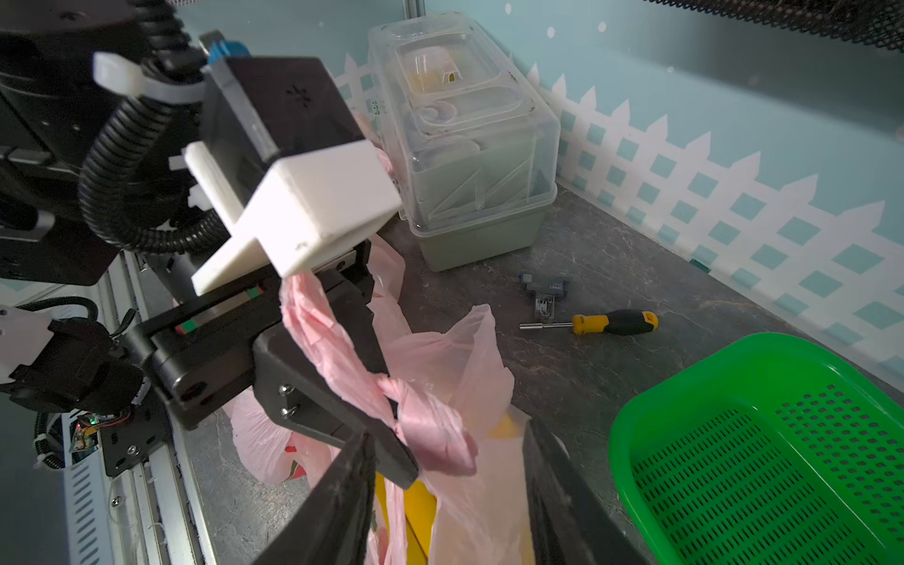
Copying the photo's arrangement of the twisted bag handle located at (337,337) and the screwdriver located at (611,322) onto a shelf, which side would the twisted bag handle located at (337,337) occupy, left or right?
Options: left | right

left

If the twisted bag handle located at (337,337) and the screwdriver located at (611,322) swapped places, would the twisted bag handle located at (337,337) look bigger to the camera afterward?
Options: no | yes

no

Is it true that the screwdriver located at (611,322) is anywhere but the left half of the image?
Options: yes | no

yes

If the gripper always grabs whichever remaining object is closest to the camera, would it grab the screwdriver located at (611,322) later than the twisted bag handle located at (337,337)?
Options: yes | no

yes

